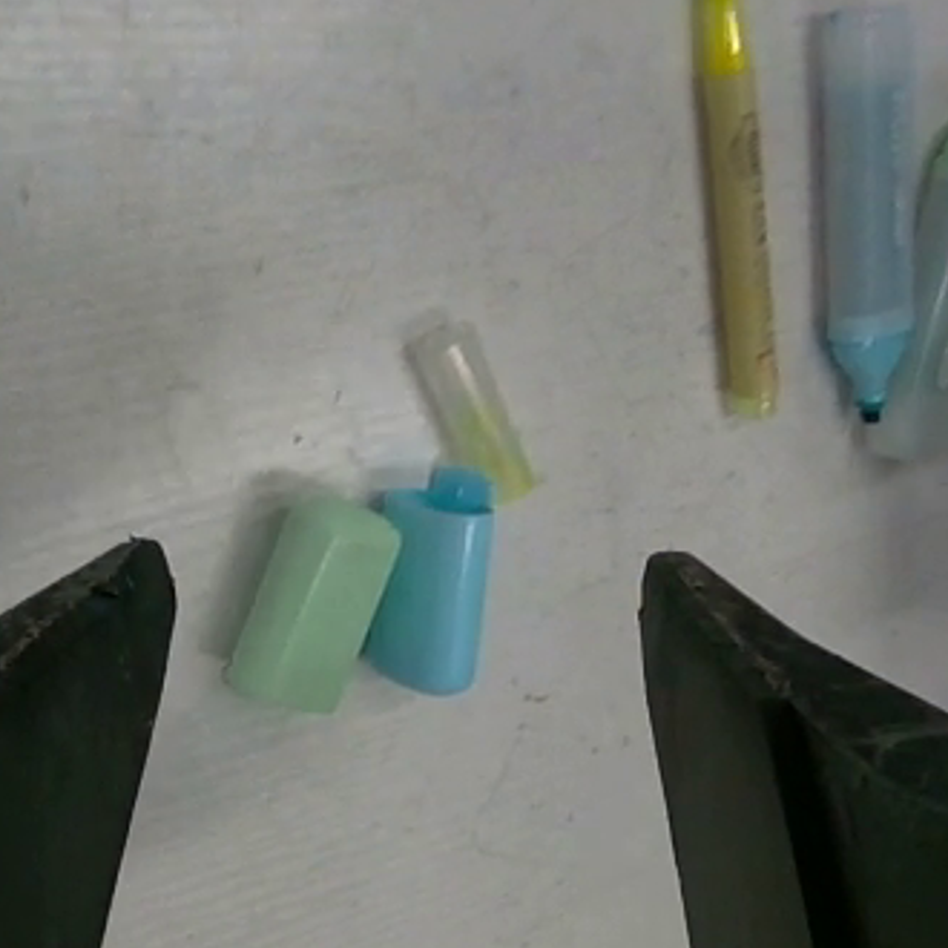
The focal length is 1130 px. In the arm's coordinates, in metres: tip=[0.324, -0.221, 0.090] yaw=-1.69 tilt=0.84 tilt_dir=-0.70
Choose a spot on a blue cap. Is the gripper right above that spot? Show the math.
Blue cap: pixel (426, 624)
Where the gripper would land: (205, 461)
Gap right in the image ≈ 0.038 m
Gap up in the image ≈ -0.035 m
Image right, in the arm's axes = (cos(yaw), sin(yaw)) = (cos(-1.69), sin(-1.69)) = (-0.119, -0.993)
Image up, in the arm's axes = (-sin(yaw), cos(yaw)) = (0.993, -0.119)
Move = gap right · image right + gap up · image up = 0.038 · (-0.119, -0.993) + (-0.035) · (0.993, -0.119) = (-0.039, -0.034) m
Goal = tip + move = (0.324, -0.221) + (-0.039, -0.034) = (0.285, -0.255) m
Distance to move = √((-0.039)² + (-0.034)²) = 0.052 m
Lined up (within 0.02 m)? 0.052 ≥ 0.02, so no
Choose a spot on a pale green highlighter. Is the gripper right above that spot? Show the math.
Pale green highlighter: pixel (337, 550)
Where the gripper would land: (205, 461)
Gap right in the image ≈ 0.019 m
Gap up in the image ≈ -0.016 m
Image right, in the arm's axes = (cos(yaw), sin(yaw)) = (cos(-1.69), sin(-1.69)) = (-0.119, -0.993)
Image up, in the arm's axes = (-sin(yaw), cos(yaw)) = (0.993, -0.119)
Move = gap right · image right + gap up · image up = 0.019 · (-0.119, -0.993) + (-0.016) · (0.993, -0.119) = (-0.018, -0.017) m
Goal = tip + move = (0.324, -0.221) + (-0.018, -0.017) = (0.306, -0.238) m
Distance to move = √((-0.018)² + (-0.017)²) = 0.025 m
Lined up (within 0.02 m)? 0.025 ≥ 0.02, so no
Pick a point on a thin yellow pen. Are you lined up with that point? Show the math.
Thin yellow pen: pixel (728, 79)
Where the gripper would land: (205, 461)
Gap right in the image ≈ 0.117 m
Gap up in the image ≈ 0.074 m
Image right, in the arm's axes = (cos(yaw), sin(yaw)) = (cos(-1.69), sin(-1.69)) = (-0.119, -0.993)
Image up, in the arm's axes = (-sin(yaw), cos(yaw)) = (0.993, -0.119)
Move = gap right · image right + gap up · image up = 0.117 · (-0.119, -0.993) + 0.074 · (0.993, -0.119) = (0.060, -0.125) m
Goal = tip + move = (0.324, -0.221) + (0.060, -0.125) = (0.384, -0.346) m
Distance to move = √(0.060² + (-0.125)²) = 0.139 m
Lined up (within 0.02 m)? 0.139 ≥ 0.02, so no
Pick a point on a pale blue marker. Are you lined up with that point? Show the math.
Pale blue marker: pixel (869, 47)
Where the gripper would land: (205, 461)
Gap right in the image ≈ 0.156 m
Gap up in the image ≈ 0.083 m
Image right, in the arm's axes = (cos(yaw), sin(yaw)) = (cos(-1.69), sin(-1.69)) = (-0.119, -0.993)
Image up, in the arm's axes = (-sin(yaw), cos(yaw)) = (0.993, -0.119)
Move = gap right · image right + gap up · image up = 0.156 · (-0.119, -0.993) + 0.083 · (0.993, -0.119) = (0.064, -0.165) m
Goal = tip + move = (0.324, -0.221) + (0.064, -0.165) = (0.388, -0.386) m
Distance to move = √(0.064² + (-0.165)²) = 0.177 m
Lined up (within 0.02 m)? 0.177 ≥ 0.02, so no
